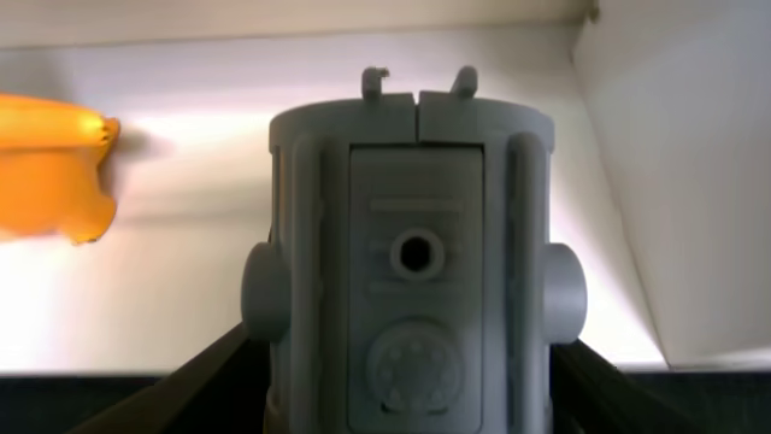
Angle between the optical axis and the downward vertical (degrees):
26
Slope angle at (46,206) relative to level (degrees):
90
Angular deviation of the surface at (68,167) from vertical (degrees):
8
